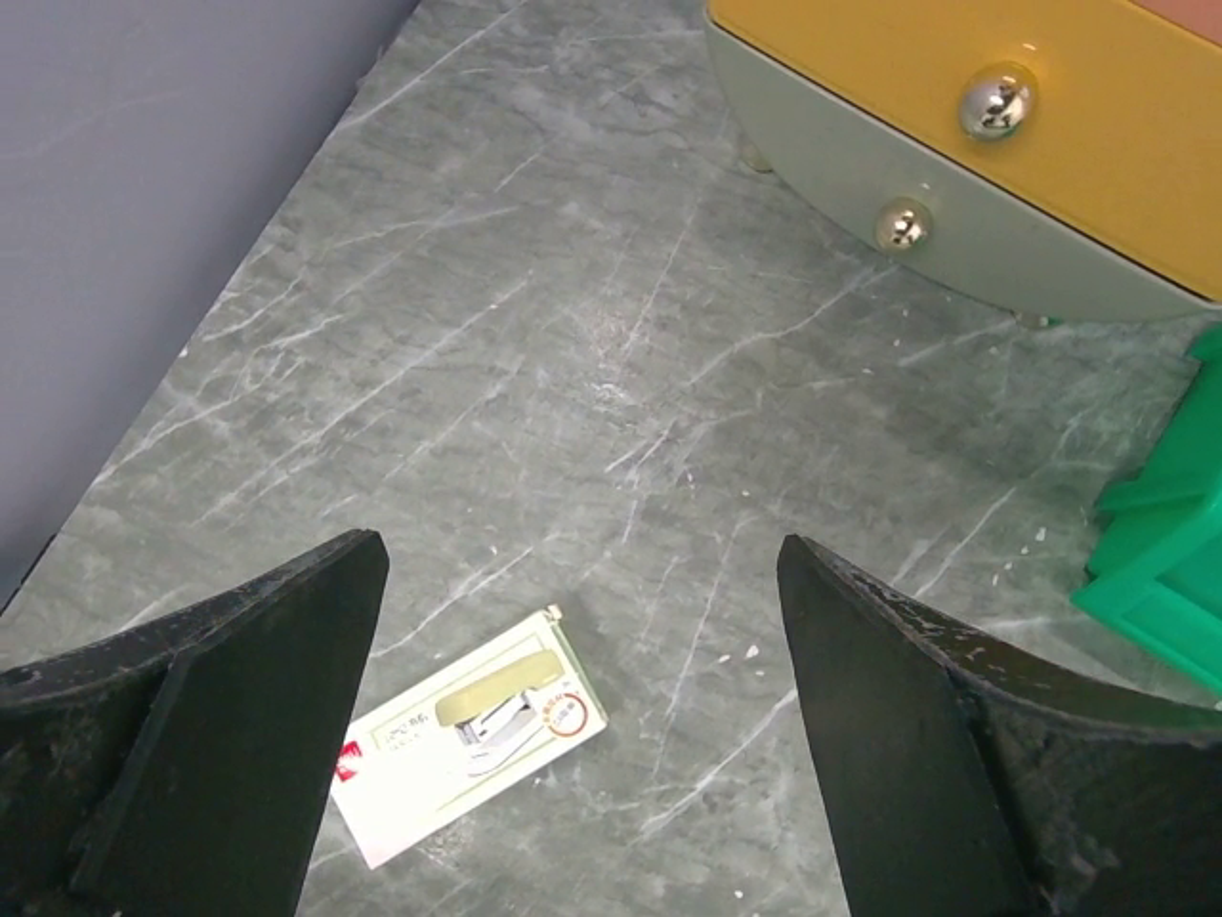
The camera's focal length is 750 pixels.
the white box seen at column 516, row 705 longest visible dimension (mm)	111
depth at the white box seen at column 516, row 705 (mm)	302
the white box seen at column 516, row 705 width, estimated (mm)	53
